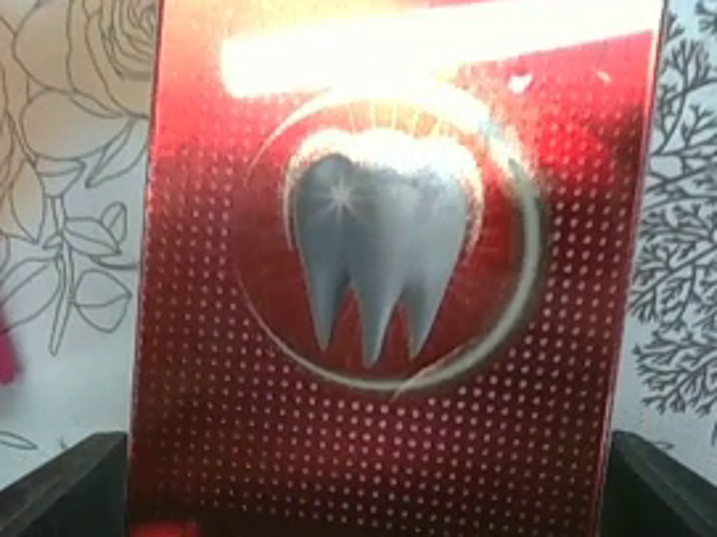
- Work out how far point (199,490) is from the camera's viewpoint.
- 12.7 cm
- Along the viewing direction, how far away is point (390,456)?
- 12.2 cm
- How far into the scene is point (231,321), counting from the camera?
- 12.2 cm
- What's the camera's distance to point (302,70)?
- 11.8 cm
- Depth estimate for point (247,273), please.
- 12.1 cm
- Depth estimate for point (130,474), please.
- 12.8 cm
